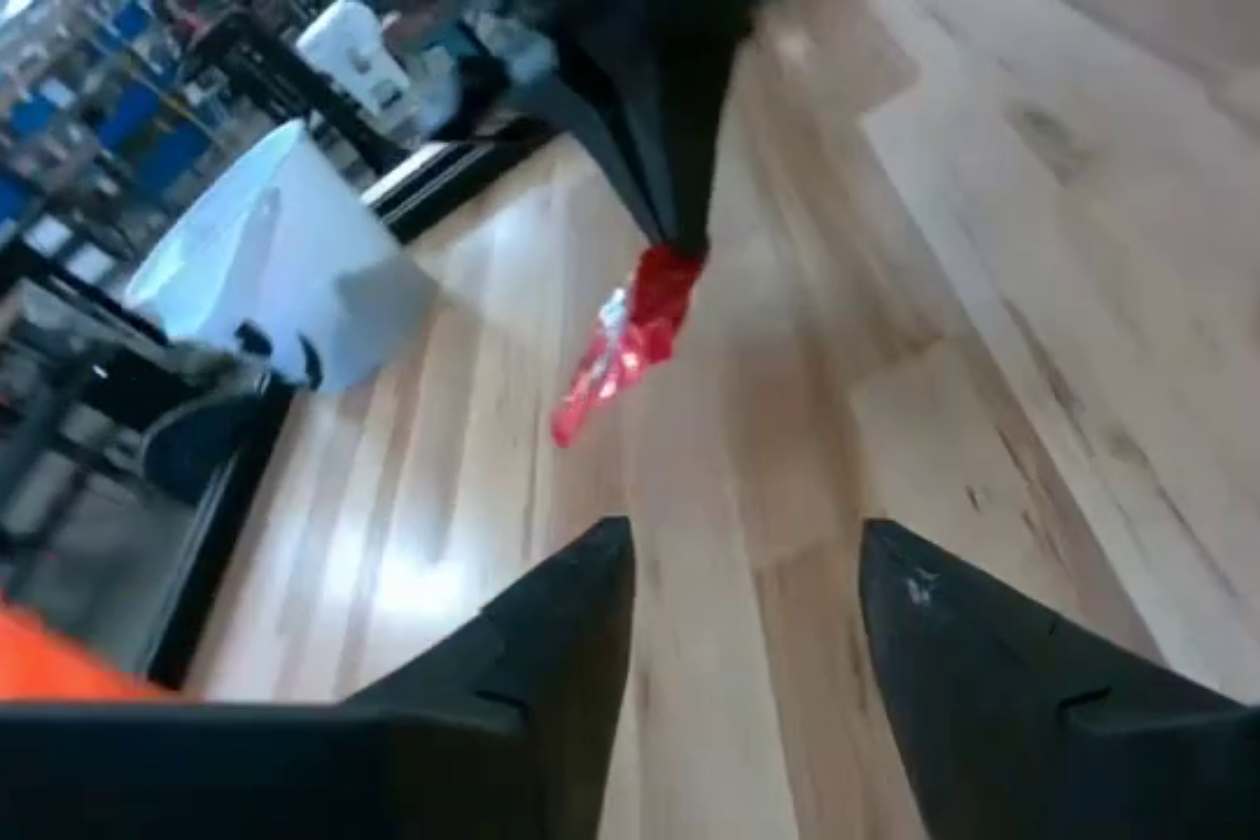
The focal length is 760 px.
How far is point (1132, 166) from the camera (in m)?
0.23
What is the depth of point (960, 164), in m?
0.28
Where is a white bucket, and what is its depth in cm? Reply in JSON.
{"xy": [278, 267], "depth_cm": 40.2}
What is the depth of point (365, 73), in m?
4.74
